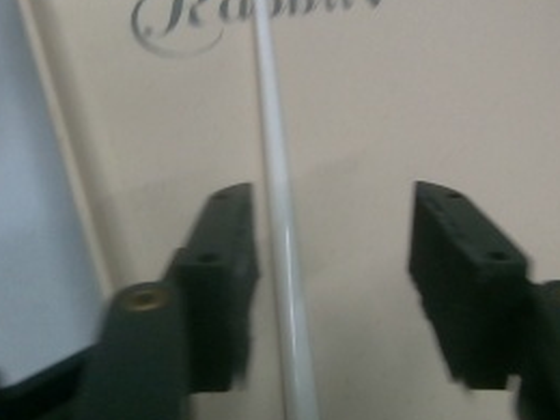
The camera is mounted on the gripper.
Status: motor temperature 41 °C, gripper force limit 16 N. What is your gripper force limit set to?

My gripper force limit is set to 16 N.

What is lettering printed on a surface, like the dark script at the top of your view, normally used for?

Showing a name or message

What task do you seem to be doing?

I seem to be lining up my gripper to pick up a thin stick-like object.

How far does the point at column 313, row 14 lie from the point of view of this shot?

0.169 m

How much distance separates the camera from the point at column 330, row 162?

0.146 m

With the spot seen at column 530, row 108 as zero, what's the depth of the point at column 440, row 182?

-0.026 m

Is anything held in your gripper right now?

No, my jaws are open and don't appear to be holding anything.

